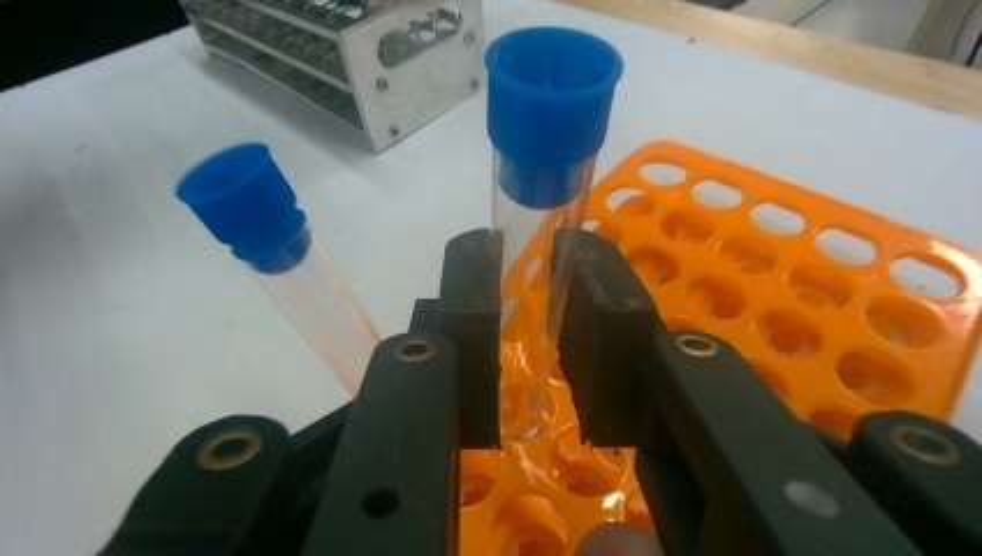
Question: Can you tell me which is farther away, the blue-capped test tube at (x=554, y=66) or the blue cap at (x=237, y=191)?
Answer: The blue cap, by depth.

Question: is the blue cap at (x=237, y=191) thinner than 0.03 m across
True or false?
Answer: true

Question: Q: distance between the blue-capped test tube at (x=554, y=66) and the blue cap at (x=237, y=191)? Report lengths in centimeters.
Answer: Just about 5 cm.

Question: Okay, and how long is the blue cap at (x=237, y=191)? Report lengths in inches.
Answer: around 1 in

